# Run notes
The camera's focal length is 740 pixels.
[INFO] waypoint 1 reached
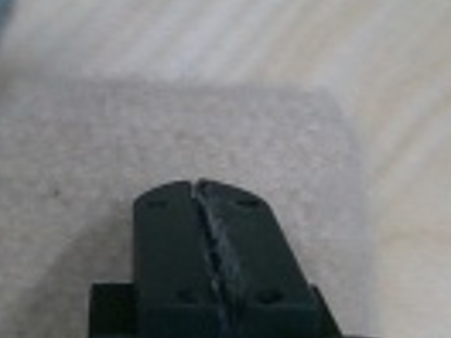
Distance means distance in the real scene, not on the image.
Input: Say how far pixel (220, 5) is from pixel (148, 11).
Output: ~1.4 cm.
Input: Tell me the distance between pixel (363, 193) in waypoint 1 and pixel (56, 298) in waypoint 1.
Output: ~6.2 cm.
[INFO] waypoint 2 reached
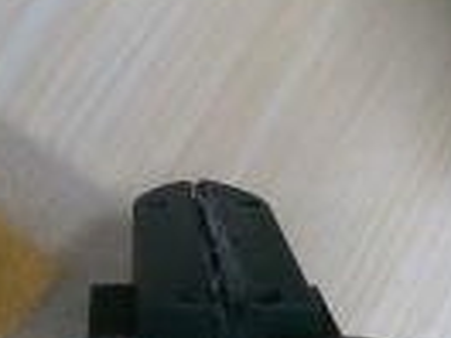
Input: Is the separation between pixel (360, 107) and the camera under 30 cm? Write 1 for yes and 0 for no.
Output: 1
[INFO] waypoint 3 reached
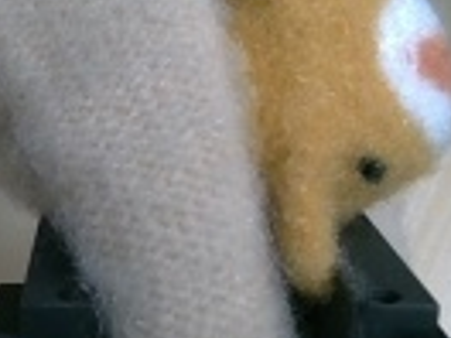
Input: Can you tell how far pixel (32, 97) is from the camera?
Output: ~8.0 cm.
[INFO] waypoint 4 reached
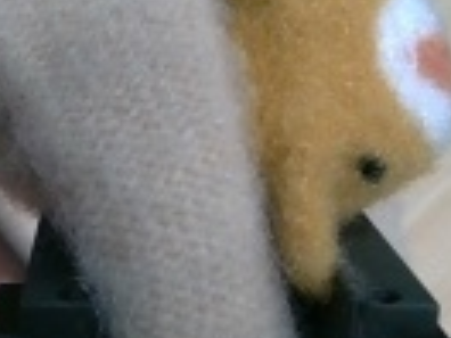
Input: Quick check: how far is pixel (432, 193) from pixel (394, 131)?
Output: ~26.4 cm.
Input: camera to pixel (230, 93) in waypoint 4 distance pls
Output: ~8.2 cm.
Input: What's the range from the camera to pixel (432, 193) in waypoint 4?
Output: ~34.3 cm.
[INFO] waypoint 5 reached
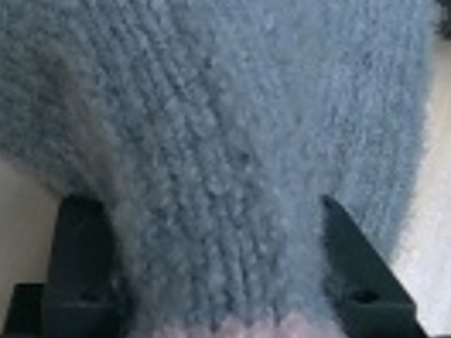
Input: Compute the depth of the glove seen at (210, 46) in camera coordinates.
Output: ~8.9 cm.
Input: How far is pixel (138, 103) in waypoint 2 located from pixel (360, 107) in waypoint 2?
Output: ~3.8 cm.
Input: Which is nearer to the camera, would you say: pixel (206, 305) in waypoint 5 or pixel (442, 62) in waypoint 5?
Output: Pixel (206, 305) in waypoint 5.
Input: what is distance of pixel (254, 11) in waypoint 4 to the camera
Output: ~8.5 cm.
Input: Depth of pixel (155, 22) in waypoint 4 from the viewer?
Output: ~7.9 cm.
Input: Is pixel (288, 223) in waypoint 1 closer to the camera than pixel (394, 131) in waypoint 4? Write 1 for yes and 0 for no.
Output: 0
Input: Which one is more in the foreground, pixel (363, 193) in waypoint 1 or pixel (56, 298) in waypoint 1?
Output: Pixel (56, 298) in waypoint 1.
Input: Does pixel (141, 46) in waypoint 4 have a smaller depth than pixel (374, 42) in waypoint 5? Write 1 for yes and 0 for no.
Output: 1
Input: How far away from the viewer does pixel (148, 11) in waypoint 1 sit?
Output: ~14.5 cm.
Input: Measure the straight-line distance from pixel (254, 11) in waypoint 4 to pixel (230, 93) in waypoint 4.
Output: ~1.0 cm.
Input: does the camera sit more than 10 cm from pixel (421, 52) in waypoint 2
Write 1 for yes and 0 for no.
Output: 1
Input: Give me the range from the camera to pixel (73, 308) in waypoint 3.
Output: ~7.8 cm.
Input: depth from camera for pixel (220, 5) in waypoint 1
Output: ~14.8 cm.
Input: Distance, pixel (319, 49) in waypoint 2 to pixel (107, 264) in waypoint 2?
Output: ~5.3 cm.
